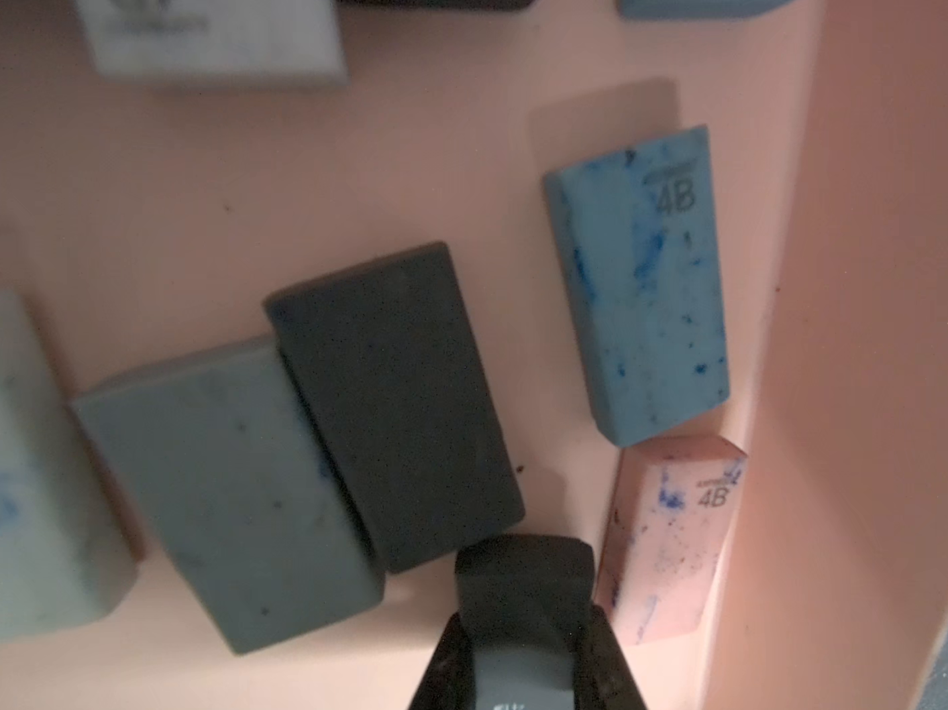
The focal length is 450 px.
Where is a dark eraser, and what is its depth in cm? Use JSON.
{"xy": [428, 420], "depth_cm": 6.3}
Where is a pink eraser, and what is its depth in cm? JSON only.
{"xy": [678, 476], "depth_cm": 8.4}
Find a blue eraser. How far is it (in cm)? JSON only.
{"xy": [633, 213], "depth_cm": 6.4}
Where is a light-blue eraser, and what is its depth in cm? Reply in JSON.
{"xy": [7, 557], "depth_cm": 5.8}
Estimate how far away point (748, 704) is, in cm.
10.7
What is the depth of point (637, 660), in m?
0.112
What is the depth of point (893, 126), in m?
0.063
